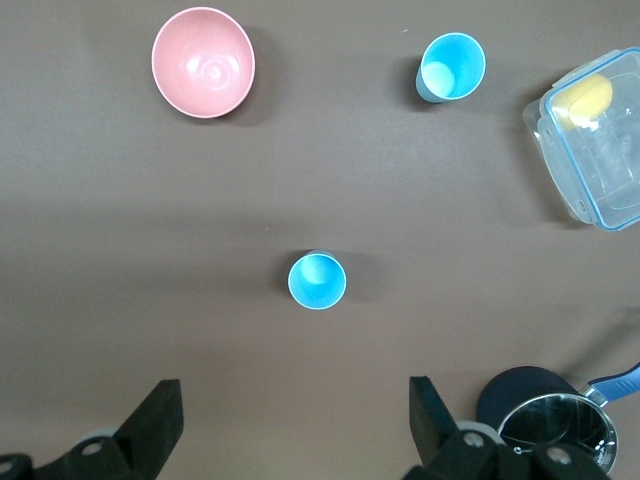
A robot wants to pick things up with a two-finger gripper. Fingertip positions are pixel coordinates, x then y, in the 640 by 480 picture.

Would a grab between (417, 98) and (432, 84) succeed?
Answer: Yes

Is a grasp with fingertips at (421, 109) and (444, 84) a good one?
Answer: Yes

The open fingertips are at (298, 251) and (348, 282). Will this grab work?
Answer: Yes

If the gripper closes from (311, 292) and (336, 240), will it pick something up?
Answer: No

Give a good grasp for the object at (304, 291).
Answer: [[286, 273], [347, 282]]

